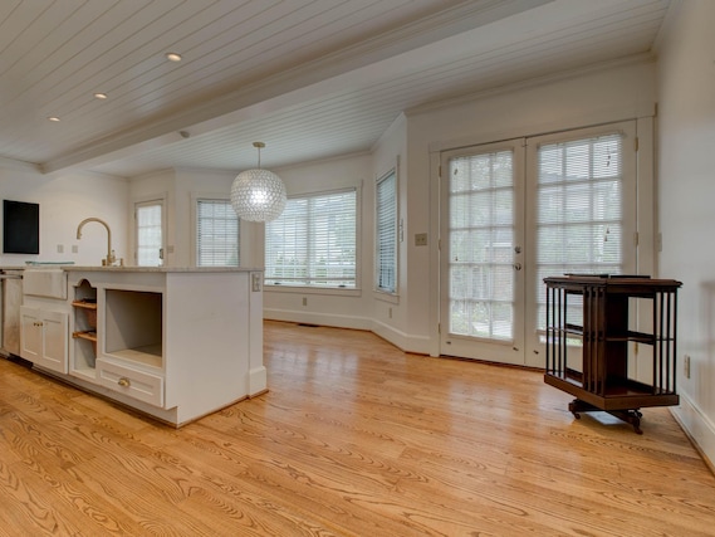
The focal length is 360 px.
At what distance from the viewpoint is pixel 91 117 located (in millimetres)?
3647

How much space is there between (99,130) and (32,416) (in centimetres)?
334

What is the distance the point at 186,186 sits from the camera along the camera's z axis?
225 inches

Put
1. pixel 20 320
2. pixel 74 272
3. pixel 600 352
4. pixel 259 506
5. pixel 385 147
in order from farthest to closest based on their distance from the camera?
1. pixel 385 147
2. pixel 20 320
3. pixel 74 272
4. pixel 600 352
5. pixel 259 506

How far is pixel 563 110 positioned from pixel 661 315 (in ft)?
6.09

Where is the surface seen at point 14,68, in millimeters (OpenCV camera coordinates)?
(-2704, -1572, 2681)

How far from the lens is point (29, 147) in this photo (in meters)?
4.47

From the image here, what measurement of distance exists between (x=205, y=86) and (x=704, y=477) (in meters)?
4.07

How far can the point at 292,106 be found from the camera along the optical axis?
334 centimetres

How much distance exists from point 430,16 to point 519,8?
0.50 metres

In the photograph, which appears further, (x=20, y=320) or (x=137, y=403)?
(x=20, y=320)

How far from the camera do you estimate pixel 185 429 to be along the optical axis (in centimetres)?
198

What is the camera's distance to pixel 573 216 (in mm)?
3073

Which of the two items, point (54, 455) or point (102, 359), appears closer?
point (54, 455)

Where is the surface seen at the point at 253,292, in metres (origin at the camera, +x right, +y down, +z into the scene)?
(-0.74, 0.17, 2.46)

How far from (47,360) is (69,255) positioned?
145 inches

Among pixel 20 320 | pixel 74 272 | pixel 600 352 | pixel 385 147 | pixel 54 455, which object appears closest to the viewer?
pixel 54 455

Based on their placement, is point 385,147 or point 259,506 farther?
point 385,147

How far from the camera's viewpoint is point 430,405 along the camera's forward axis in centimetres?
240

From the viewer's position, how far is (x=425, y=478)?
1.58 meters

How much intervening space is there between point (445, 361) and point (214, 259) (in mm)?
4149

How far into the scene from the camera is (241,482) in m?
1.51

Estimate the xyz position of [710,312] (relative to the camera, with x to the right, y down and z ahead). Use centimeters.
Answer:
(175, 22, 185)
